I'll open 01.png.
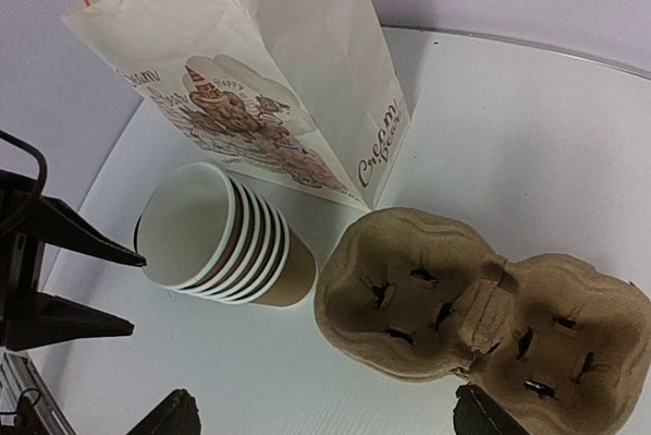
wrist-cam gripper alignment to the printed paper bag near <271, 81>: 1.2 in to the left and 2.7 in up.
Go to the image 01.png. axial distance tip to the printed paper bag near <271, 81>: 6.5 in.
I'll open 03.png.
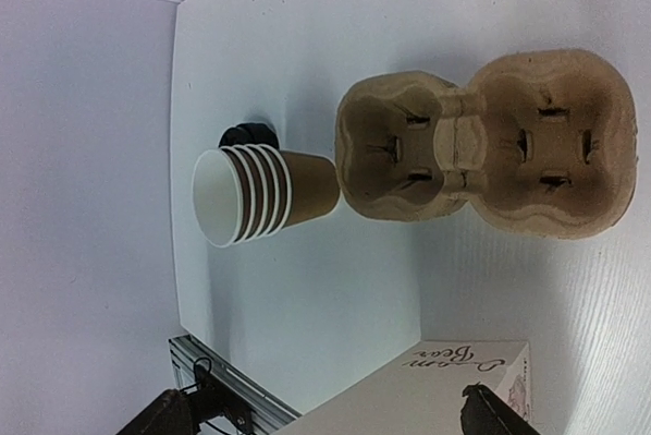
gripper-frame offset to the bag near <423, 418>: 2.0 in to the right, 3.3 in down and 2.0 in forward.
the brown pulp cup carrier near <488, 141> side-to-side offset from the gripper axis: 3.8 in to the right.
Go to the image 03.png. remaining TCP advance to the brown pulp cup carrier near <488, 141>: 5.7 in.
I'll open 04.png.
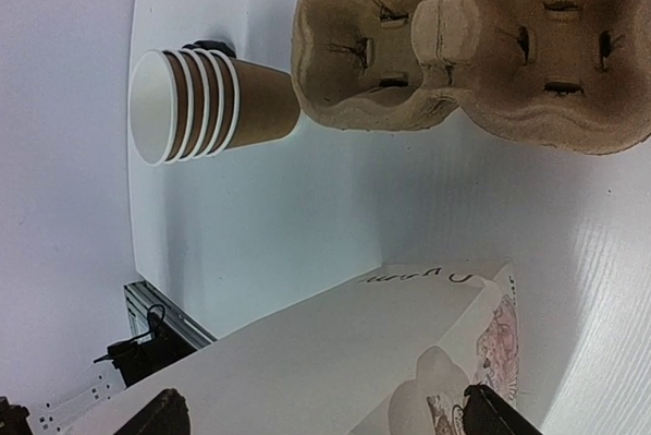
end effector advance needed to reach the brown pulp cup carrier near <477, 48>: 4.2 in.
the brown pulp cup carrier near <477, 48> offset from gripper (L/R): 2.8 in to the right.
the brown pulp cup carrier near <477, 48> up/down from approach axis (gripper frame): 3.7 in up.
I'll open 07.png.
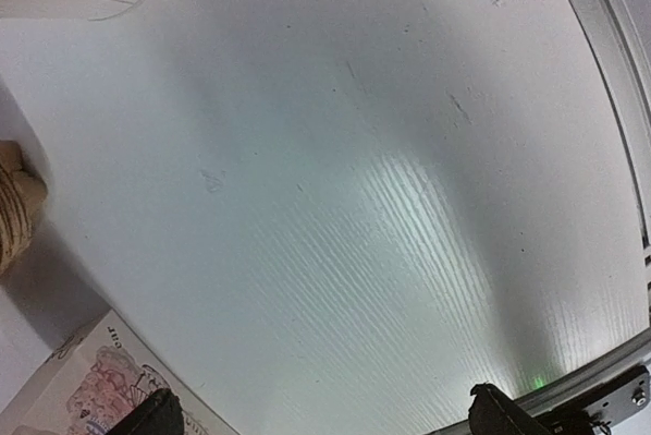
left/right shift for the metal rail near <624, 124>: 7.6 in to the right.
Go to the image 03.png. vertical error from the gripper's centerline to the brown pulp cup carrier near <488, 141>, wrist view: 1.6 in up.
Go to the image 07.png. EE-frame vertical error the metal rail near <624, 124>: 2.5 in up.
